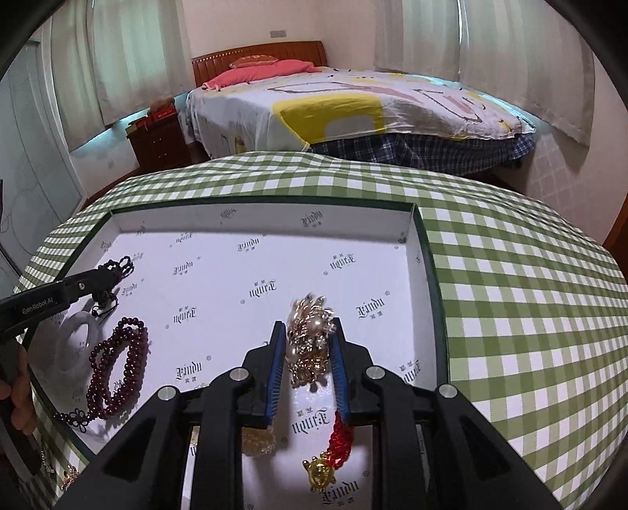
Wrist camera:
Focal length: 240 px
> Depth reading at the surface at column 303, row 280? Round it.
16 cm
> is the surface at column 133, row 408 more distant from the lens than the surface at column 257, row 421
yep
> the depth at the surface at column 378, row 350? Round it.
12 cm
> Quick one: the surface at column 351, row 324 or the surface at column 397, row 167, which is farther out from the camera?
the surface at column 397, row 167
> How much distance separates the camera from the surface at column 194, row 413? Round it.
6 cm
